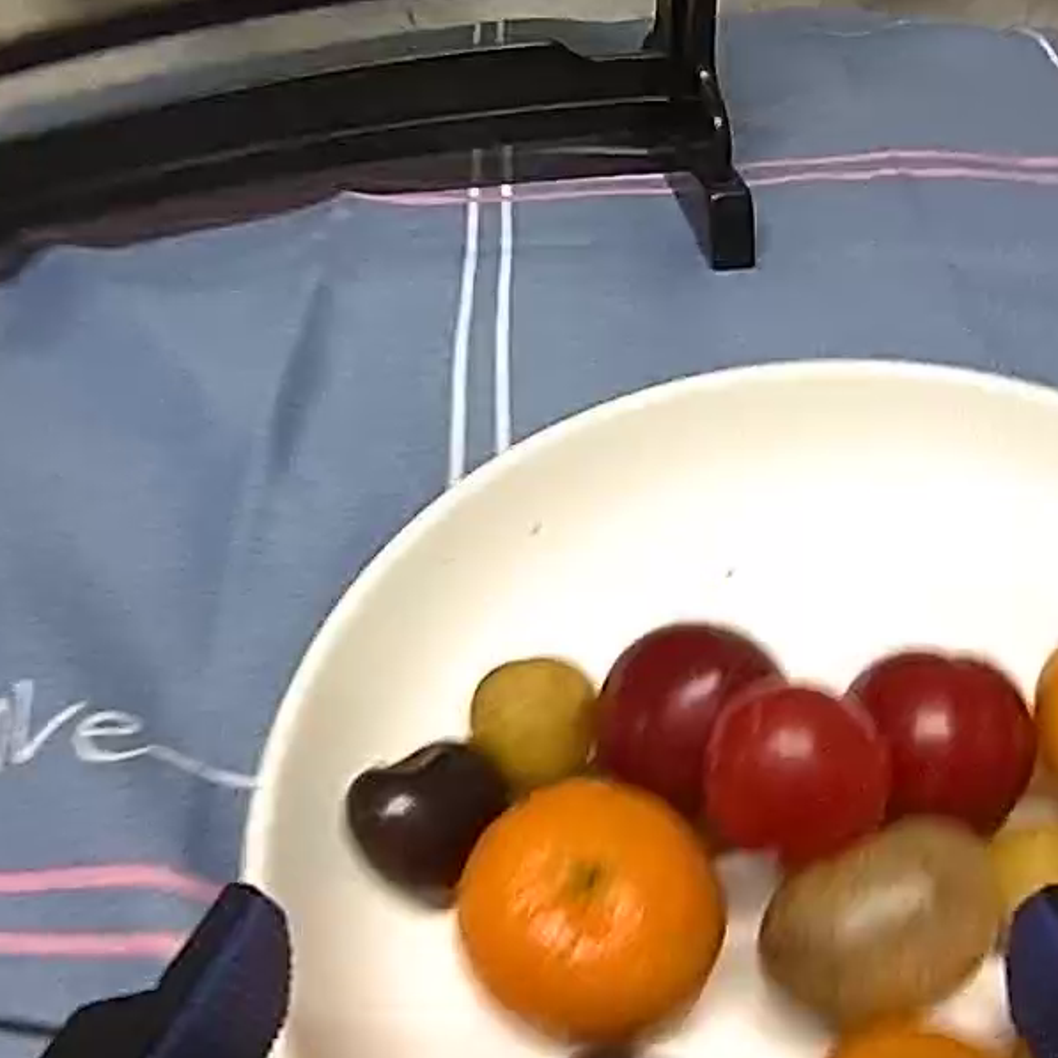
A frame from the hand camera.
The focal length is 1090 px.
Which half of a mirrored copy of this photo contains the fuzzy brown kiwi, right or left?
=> left
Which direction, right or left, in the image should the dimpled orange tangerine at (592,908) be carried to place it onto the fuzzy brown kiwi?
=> right
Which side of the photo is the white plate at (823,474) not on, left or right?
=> left
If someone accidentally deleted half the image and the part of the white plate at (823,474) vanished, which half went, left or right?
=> right
